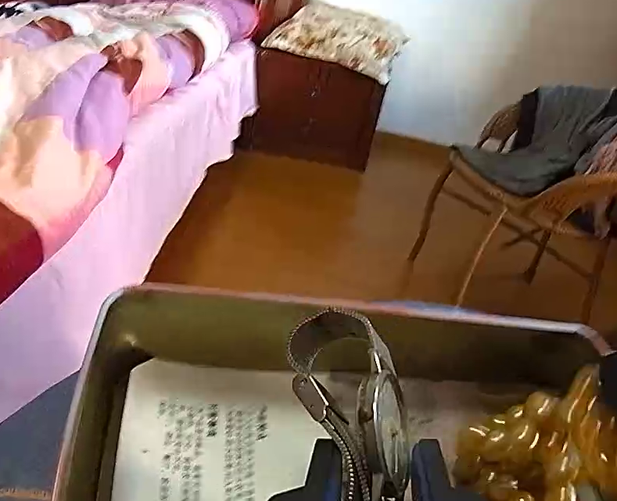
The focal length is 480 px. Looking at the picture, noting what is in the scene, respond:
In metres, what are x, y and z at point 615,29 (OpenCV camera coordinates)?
(1.492, -1.221, 1.919)

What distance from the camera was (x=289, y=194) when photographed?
1.770m

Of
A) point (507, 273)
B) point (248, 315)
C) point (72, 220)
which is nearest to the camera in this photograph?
point (248, 315)

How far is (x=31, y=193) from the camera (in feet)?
1.538

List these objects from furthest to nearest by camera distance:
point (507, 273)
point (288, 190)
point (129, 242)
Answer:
point (288, 190) → point (507, 273) → point (129, 242)

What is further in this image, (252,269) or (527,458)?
(252,269)

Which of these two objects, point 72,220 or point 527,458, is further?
point 72,220

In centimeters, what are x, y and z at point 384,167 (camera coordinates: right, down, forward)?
(33.4, -37.9, 214.3)

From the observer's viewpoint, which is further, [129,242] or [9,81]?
[129,242]

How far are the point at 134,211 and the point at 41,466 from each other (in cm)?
76.0

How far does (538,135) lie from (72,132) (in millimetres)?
1191

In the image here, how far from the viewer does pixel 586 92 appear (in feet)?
3.909

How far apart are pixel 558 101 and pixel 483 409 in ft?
4.278

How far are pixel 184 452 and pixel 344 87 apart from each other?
1862mm

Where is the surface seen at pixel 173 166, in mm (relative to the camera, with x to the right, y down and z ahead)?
(-310, -200, 1072)

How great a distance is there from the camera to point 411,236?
1652mm

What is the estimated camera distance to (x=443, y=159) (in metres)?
2.328

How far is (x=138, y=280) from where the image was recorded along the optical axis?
924 mm

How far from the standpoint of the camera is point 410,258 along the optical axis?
4.938 feet

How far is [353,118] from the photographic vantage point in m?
1.931

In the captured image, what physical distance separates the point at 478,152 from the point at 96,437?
4.078 feet

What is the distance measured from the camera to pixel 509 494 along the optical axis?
0.131m

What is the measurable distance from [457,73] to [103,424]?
7.683ft
